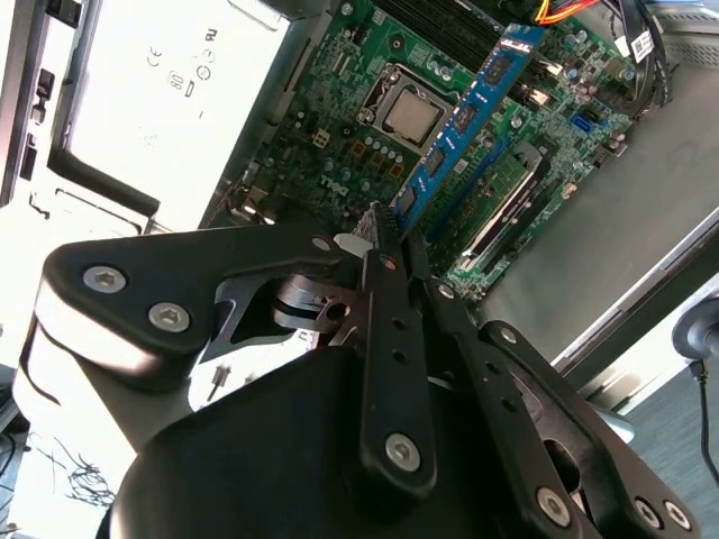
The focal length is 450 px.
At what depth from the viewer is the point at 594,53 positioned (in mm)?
327

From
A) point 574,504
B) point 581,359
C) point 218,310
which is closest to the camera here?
point 574,504

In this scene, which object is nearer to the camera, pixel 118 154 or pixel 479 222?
pixel 118 154

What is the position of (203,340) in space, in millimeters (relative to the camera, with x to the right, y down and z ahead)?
(-27, 13, 77)

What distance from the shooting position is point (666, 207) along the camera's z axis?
0.290m

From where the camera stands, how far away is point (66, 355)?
0.075 metres

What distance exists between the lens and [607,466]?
0.288 feet

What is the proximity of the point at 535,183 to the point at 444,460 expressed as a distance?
27.2cm

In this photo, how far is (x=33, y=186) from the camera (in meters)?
0.229

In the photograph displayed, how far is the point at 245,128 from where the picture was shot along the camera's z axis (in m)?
0.237

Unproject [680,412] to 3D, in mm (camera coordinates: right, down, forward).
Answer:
(1247, 568, 1704)

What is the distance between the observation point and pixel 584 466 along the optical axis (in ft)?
0.304

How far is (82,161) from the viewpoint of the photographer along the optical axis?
0.231m

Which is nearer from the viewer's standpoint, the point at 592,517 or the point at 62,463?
the point at 592,517

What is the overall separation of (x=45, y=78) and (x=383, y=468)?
23.3 centimetres

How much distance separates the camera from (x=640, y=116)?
342 mm

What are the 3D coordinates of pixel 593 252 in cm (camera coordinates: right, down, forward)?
(17.7, -1.0, 33.3)

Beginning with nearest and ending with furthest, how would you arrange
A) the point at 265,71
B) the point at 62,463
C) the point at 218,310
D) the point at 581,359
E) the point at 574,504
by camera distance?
the point at 574,504
the point at 218,310
the point at 265,71
the point at 581,359
the point at 62,463

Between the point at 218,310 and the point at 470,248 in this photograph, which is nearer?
the point at 218,310

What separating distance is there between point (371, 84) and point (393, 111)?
0.087 feet

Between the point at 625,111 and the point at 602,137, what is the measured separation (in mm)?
24

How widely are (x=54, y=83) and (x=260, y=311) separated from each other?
0.580ft

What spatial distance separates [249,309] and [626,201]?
31.7 centimetres
